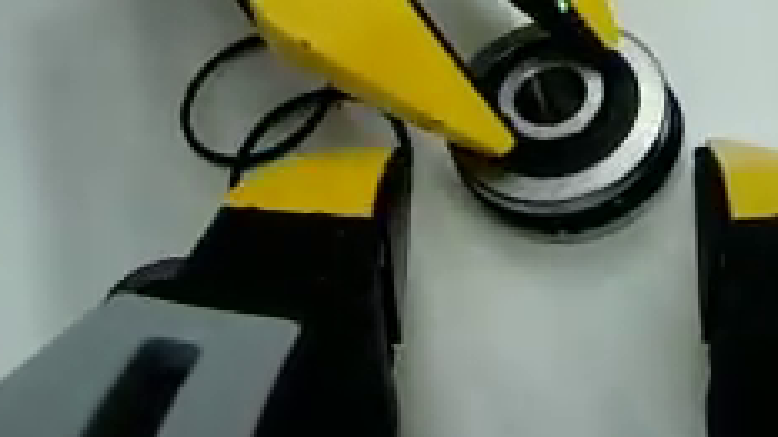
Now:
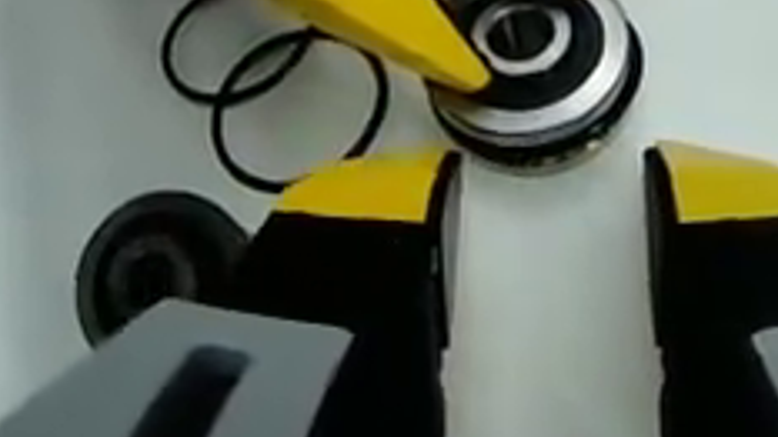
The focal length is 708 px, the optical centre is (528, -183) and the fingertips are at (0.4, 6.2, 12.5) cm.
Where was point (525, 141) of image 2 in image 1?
[556, 209]
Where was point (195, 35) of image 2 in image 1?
[215, 94]
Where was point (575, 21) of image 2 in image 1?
[609, 80]
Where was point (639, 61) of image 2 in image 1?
[678, 122]
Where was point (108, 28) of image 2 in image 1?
[132, 86]
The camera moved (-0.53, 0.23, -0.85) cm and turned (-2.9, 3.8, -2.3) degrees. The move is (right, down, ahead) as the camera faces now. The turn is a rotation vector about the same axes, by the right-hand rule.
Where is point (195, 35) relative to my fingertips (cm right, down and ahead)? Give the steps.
Same point in image 1: (215, 94)
Lens distortion: large, but it mostly cancels out here
Without the rotation = (215, 94) rotated by (2.9, -3.8, 2.3) degrees = (153, 48)
Disparity in x = 153 − 195 = -42 px
Pixels from centre = 153 − 528 = -375 px
Depth = (focal length × move right − pixels from centre × move ahead) ÷ disparity = (708 × (-0.53) − (-375) × (-0.85)) ÷ (-42) = (-375.24 − 318.75) ÷ (-42) = -693.99 ÷ (-42) = 16.5 cm
Right of the camera ≈ -8.7 cm
Down from the camera ≈ 5.7 cm
Offset = (right, down, depth) − fingertips = (-8.7, 5.7, 16.5) − (0.4, 6.2, 12.5) = (-9.1, -0.5, 4.0) cm
Would the fingertips close on that exact spot? no
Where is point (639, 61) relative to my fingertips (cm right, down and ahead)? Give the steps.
Same point in image 1: (678, 122)
Lens distortion: too large to triangulate
Depth by eye ≈ 13.1 cm
Right of the camera ≈ 2.2 cm
Down from the camera ≈ 4.8 cm
Offset = (right, down, depth) − fingertips = (2.2, 4.8, 13.1) − (0.4, 6.2, 12.5) = (1.8, -1.4, 0.6) cm
Would the fingertips close on that exact spot? maybe
